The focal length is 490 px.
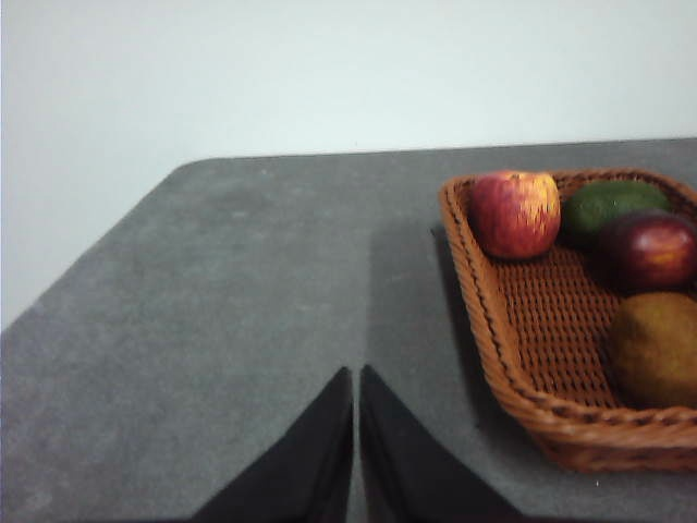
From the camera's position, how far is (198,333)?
358 millimetres

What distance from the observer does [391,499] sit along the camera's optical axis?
0.08 metres

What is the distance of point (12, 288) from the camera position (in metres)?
0.82

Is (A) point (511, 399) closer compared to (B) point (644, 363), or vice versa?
(A) point (511, 399)

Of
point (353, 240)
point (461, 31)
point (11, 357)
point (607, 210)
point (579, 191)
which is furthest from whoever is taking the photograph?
point (461, 31)

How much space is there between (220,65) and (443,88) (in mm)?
302

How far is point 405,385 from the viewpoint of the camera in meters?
0.30

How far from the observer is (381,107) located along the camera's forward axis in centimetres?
68.9

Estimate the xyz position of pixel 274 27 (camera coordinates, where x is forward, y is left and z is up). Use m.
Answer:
(0.643, 0.106, 0.303)

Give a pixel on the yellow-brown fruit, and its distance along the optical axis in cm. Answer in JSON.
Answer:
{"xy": [656, 349], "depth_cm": 24.7}

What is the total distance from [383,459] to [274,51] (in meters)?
0.66

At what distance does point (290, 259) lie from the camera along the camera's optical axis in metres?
0.45

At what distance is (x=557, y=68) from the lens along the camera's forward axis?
26.18 inches

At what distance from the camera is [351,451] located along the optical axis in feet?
0.38

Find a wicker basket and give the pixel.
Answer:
(512, 328)

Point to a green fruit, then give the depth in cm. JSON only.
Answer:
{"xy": [610, 206], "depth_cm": 37.9}

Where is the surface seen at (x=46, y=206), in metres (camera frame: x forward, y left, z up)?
(0.756, 0.473, 0.085)

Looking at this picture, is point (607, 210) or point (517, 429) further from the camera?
point (607, 210)

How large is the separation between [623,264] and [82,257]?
0.46 meters

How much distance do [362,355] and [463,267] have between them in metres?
0.09
